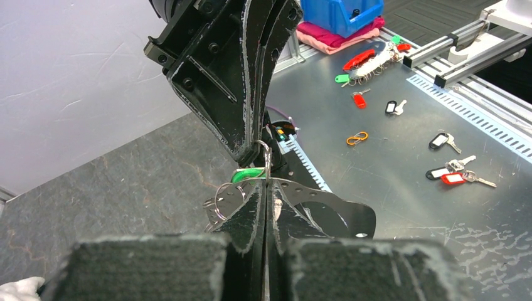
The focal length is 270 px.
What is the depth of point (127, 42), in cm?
70.2
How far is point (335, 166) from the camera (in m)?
0.595
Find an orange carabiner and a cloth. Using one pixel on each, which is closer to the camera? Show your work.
Orange carabiner: at (355, 139), depth ≈ 62.4 cm
Cloth: at (307, 39), depth ≈ 91.1 cm
Comparison: 62.4 < 91.1
Closer to the camera: orange carabiner
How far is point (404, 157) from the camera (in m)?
0.566
